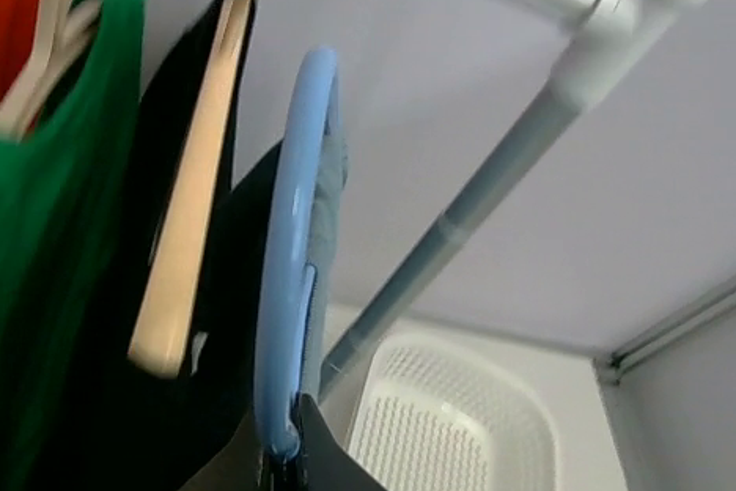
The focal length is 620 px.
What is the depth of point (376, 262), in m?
0.744
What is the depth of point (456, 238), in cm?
33.4
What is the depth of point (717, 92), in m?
0.550
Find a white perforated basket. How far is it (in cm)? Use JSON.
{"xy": [452, 435], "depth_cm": 74.5}
